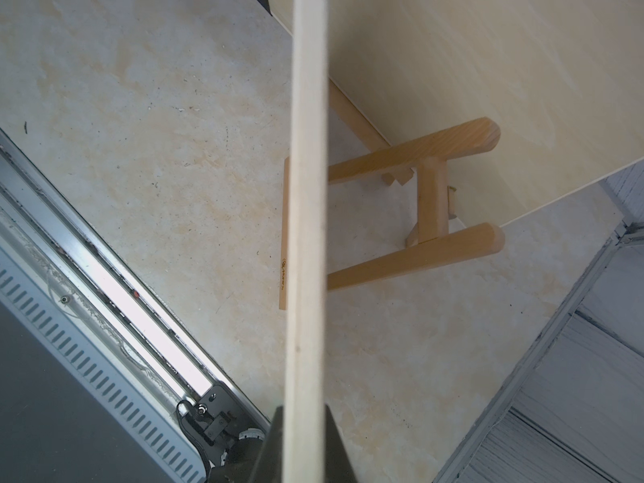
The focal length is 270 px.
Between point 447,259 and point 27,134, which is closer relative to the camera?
point 447,259

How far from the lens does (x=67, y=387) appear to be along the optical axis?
1.021 feet

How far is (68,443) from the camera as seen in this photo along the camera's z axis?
1.000 feet

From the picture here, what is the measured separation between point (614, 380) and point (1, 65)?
1033mm

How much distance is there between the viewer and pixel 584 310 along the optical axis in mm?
515

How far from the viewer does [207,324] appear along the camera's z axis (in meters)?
0.360

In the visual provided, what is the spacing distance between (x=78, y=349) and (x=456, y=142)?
472mm

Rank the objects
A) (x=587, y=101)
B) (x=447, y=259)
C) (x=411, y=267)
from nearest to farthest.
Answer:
1. (x=447, y=259)
2. (x=411, y=267)
3. (x=587, y=101)

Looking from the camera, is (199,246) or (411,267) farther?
(199,246)

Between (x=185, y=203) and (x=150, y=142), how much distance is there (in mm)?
94

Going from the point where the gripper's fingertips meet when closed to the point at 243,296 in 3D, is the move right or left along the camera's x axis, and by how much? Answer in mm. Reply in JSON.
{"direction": "left", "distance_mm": 108}

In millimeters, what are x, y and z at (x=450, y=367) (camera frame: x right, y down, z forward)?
(205, 190, 440)

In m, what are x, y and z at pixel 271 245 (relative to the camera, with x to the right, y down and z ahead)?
(-0.076, 0.007, 0.393)

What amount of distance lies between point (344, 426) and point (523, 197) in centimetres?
37.3

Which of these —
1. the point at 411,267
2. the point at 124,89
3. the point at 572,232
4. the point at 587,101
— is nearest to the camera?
the point at 411,267

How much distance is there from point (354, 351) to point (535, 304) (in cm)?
34.0

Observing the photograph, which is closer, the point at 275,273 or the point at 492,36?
the point at 492,36

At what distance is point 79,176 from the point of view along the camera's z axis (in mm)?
344

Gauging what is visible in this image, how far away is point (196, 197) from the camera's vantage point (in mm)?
375

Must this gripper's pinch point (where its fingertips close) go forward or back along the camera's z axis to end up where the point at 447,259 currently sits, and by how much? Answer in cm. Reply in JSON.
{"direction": "forward", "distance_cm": 11.6}

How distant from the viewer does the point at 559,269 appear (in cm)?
51.6

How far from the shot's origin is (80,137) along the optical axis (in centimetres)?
35.0

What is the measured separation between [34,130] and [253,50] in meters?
0.316

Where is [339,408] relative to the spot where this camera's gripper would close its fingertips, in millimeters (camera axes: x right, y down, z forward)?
(31, 175, 297)

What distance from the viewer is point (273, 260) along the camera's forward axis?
0.391 meters

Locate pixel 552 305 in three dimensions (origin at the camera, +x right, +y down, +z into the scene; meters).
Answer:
(0.408, 0.107, 0.504)

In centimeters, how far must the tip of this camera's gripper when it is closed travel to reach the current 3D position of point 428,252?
16.1
